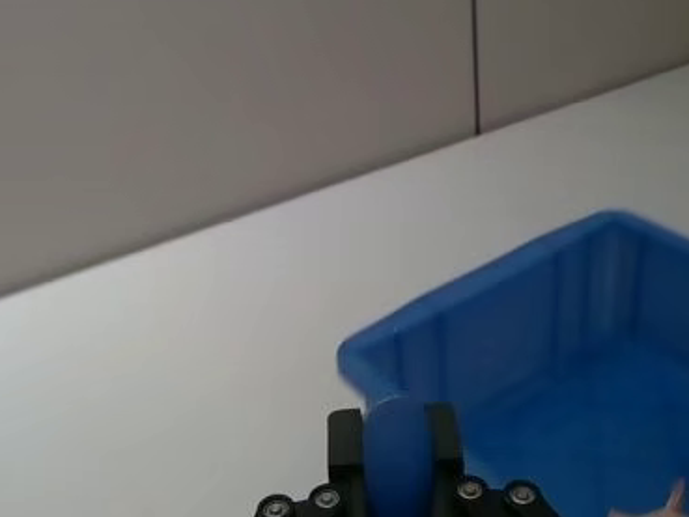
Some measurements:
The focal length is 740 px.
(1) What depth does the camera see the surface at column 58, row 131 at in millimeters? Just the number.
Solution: 450
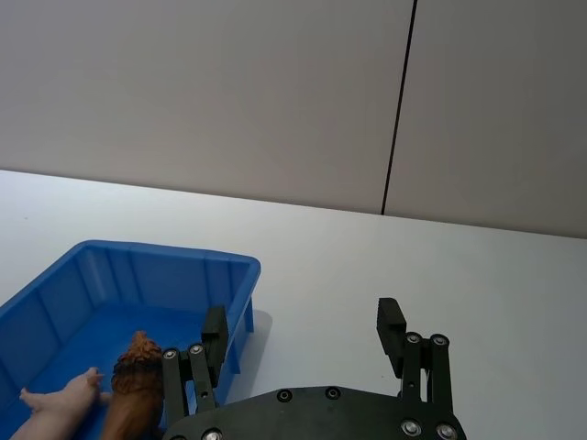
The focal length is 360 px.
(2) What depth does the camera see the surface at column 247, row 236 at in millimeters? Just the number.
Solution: 485
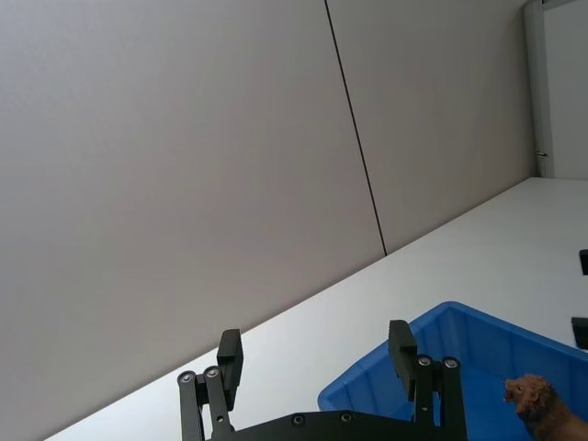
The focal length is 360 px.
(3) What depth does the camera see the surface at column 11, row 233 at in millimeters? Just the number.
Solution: 396
